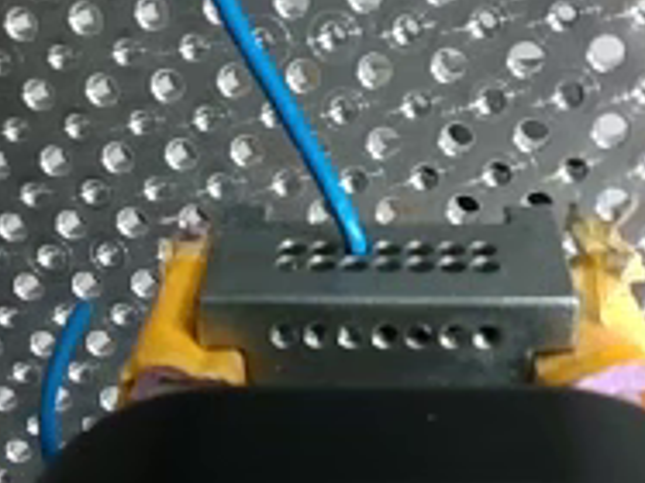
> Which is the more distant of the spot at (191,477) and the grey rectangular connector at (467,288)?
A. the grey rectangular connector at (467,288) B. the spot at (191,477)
A.
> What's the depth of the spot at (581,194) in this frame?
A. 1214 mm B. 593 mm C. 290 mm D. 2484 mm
C.
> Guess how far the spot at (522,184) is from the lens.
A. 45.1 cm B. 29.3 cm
B.
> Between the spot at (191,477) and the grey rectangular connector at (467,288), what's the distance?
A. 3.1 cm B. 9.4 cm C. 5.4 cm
C.
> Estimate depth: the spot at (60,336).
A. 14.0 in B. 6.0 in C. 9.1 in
A.
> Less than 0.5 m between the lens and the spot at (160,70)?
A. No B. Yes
B.
